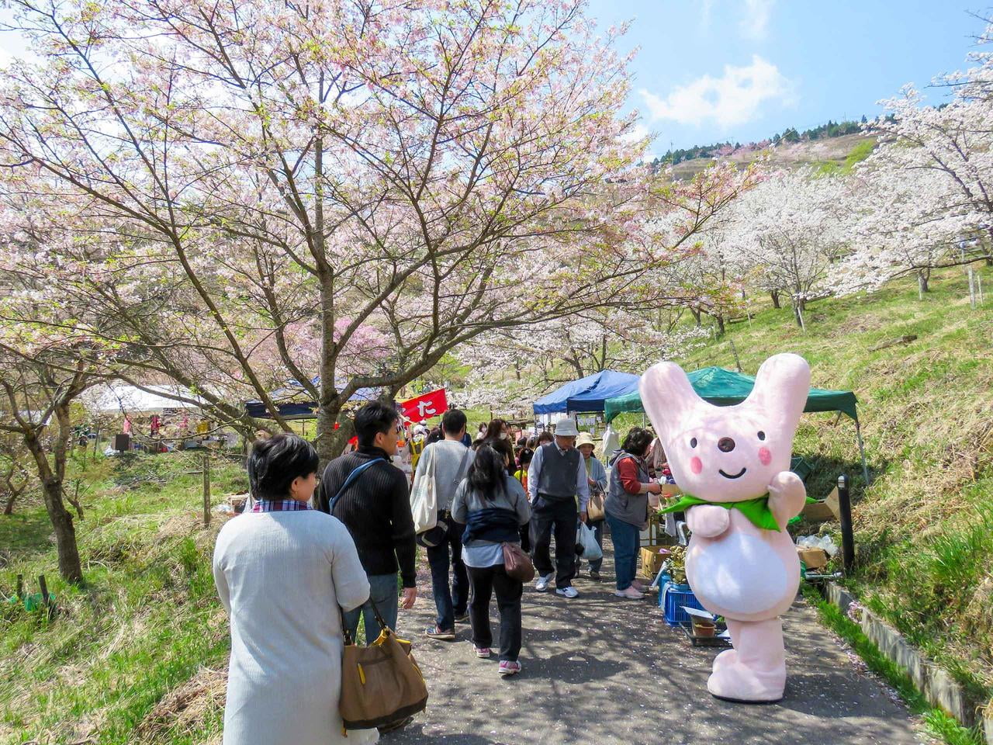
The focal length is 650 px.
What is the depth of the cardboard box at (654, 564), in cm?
704.7
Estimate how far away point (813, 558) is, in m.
6.523
